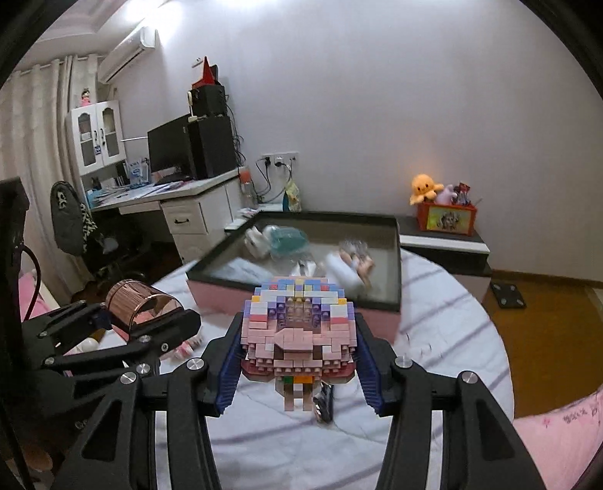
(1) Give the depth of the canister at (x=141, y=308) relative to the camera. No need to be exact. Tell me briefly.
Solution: About 0.11 metres.
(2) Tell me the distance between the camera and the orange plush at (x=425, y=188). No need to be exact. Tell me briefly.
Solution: The orange plush at (x=425, y=188) sits about 1.07 metres away.
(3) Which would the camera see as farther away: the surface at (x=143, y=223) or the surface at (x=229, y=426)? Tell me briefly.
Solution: My answer is the surface at (x=143, y=223).
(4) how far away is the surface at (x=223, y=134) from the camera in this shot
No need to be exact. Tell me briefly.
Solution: Somewhere near 1.27 metres.
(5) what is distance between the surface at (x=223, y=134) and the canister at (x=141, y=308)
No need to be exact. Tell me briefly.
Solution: Somewhere around 1.40 metres.
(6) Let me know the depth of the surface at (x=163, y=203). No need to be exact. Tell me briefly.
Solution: About 1.15 metres.
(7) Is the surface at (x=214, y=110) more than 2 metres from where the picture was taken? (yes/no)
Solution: no
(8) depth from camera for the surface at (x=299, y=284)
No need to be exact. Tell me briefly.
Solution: It's about 0.11 metres away.
